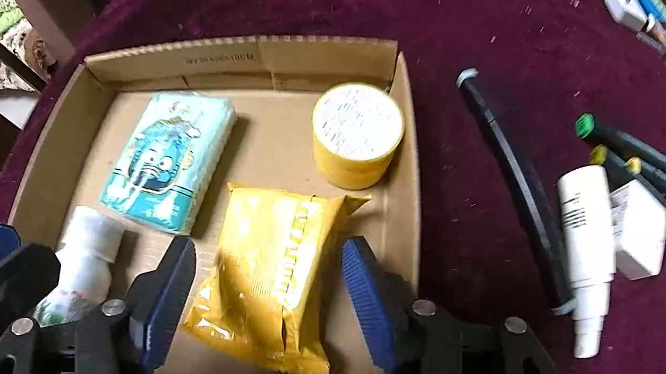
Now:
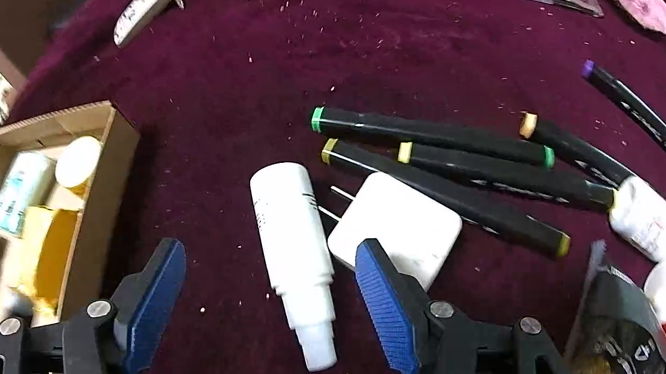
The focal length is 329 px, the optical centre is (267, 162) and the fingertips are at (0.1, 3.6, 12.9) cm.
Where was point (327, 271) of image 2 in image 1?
[613, 271]
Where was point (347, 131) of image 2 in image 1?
[610, 140]
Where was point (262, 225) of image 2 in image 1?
[580, 224]
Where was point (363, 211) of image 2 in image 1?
[641, 217]
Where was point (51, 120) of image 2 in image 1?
[242, 47]
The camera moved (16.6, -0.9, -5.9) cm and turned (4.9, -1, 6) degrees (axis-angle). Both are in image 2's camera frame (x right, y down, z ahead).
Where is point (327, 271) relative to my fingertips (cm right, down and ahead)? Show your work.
Same point in image 1: (613, 271)
Lens distortion: too large to triangulate
Depth: about 13.6 cm
Right of the camera: about 2.6 cm
Down from the camera: about 4.8 cm
Offset = (right, down, depth) - fingertips = (2.6, 4.8, 13.6) - (0.1, 3.6, 12.9) = (2.5, 1.2, 0.7) cm
Would closing now pinch that exact spot? maybe
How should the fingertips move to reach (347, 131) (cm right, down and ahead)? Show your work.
Same point in image 1: (610, 140)
Lens distortion: too large to triangulate
Depth: about 17.4 cm
Right of the camera: about 4.4 cm
Down from the camera: about -1.7 cm
Offset = (right, down, depth) - fingertips = (4.4, -1.7, 17.4) - (0.1, 3.6, 12.9) = (4.3, -5.3, 4.5) cm
Would closing now pinch that exact spot? no
